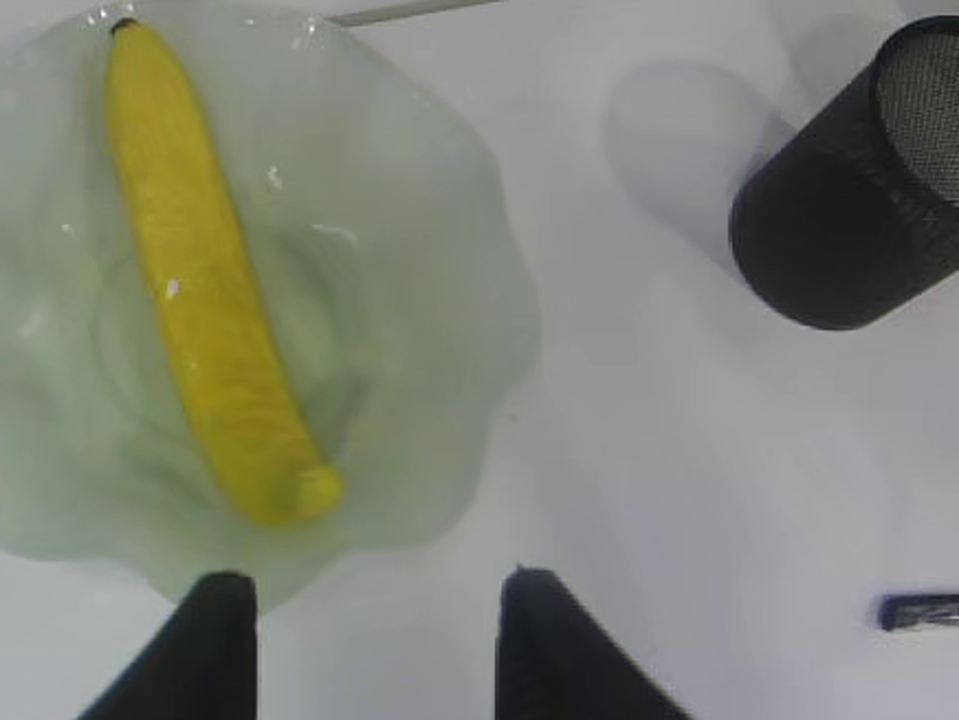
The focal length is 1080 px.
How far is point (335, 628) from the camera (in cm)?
38.3
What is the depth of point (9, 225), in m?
0.39
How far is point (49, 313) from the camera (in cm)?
39.8
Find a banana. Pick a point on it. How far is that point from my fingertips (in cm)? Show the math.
Where the fingertips would meet: at (380, 651), depth: about 12.0 cm
Banana: at (273, 472), depth: about 33.6 cm
Ahead = object depth - fingertip depth = 33.6 - 12.0 = 21.6 cm
Right of the fingertips: about -2.9 cm
Down from the fingertips: about 0.1 cm
Straight-line distance = sqrt(ahead^2 + right^2 + down^2) = sqrt(21.6^2 + (-2.9)^2 + 0.1^2) = 21.8 cm
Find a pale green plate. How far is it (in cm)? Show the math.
Pixel: (9, 311)
Edges: (136, 570), (289, 11)
Apparent span = sqrt((289 - 136)^2 + (570 - 11)^2) = 580 px
True span: about 21.0 cm
Distance from the camera = focal length * true span / apparent span = 1080 * 21.0 / 580 = 39.1 cm
